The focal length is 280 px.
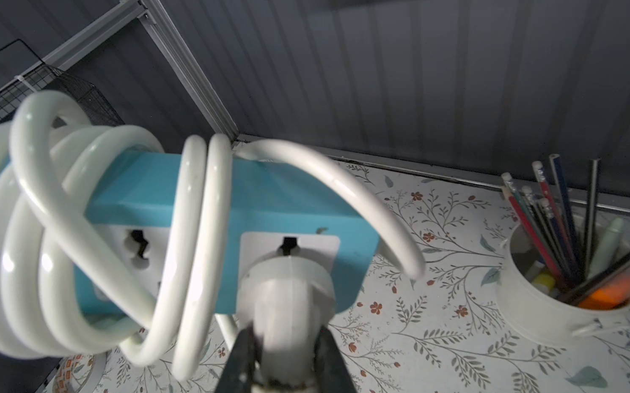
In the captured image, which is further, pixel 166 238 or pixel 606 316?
pixel 606 316

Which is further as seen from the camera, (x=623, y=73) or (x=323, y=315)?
(x=623, y=73)

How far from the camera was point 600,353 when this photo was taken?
0.337m

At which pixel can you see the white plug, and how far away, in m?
(287, 287), 0.083 m

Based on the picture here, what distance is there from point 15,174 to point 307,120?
59.8 centimetres

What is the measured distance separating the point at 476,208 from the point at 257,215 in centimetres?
46.1

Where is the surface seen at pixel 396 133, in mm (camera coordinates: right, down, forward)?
(148, -110, 540)

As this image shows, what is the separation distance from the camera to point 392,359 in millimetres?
387

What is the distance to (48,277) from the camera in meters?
0.069

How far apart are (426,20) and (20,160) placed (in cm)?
42.3

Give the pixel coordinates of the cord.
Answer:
(198, 217)

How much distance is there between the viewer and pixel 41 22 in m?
0.452

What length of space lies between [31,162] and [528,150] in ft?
1.764

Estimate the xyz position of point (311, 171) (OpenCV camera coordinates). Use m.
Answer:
(-0.002, -0.008, 0.093)

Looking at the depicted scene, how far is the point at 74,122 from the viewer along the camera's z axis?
0.091 metres

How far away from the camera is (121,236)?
8.6 cm

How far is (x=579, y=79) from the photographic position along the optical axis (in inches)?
13.61

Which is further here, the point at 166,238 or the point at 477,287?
the point at 477,287

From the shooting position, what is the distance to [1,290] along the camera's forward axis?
6.8cm
